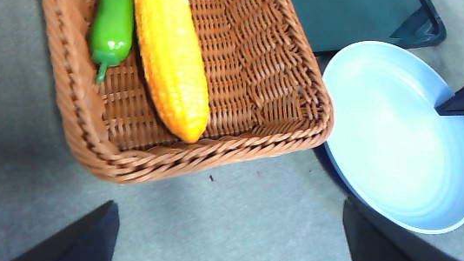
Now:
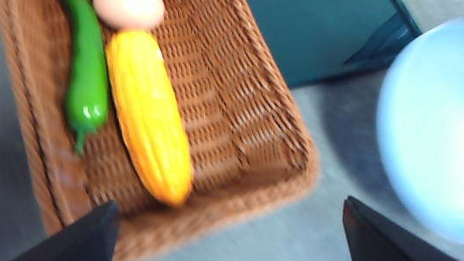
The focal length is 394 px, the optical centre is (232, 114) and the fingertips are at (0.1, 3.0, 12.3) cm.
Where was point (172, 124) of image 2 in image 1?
[194, 61]
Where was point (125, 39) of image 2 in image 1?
out of view
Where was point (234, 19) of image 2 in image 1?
out of view
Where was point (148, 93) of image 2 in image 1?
[173, 29]
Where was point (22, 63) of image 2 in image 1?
out of view
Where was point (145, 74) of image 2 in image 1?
[172, 11]
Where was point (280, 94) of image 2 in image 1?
[301, 48]
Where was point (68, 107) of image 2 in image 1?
[93, 39]
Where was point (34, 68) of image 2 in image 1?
out of view
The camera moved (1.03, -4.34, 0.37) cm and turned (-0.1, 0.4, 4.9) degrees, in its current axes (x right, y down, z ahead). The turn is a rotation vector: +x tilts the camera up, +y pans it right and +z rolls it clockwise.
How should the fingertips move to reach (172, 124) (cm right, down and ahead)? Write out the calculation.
In image 1: (194, 61)
Lens distortion: small
Without the rotation = (194, 61) rotated by (0.1, -0.4, -4.9) degrees = (187, 64)
Parallax in y = 64 - 124 = -60 px
Pixels from centre = 64 - 114 = -50 px
Depth = (focal length * move down - pixels from centre * move ahead) / parallax = (394 * (-4.34) - (-50) * 0.37) / (-60) = (-1709.96 - (-18.5)) / (-60) = -1691.46 / (-60) = 28.2 cm
Right of the camera = (x - centre x) * depth / focal length = (172 - 232) * 28.2 / 394 = -4.3 cm
Down from the camera = (y - centre y) * depth / focal length = (124 - 114) * 28.2 / 394 = 0.7 cm
Offset = (right, down, depth) - fingertips = (-4.3, 0.7, 28.2) - (0.1, 3.0, 12.3) = (-4.4, -2.3, 15.9) cm
Would the fingertips close on that exact spot? no
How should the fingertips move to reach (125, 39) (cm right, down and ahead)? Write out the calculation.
In image 1: out of view, so can't triangulate
Depth: about 30.0 cm
Right of the camera = (x - centre x) * depth / focal length = (125 - 232) * 30.0 / 394 = -8.1 cm
Down from the camera = (y - centre y) * depth / focal length = (39 - 114) * 30.0 / 394 = -5.7 cm
Offset = (right, down, depth) - fingertips = (-8.1, -5.7, 30.0) - (0.1, 3.0, 12.3) = (-8.2, -8.7, 17.7) cm
Would the fingertips close on that exact spot? no
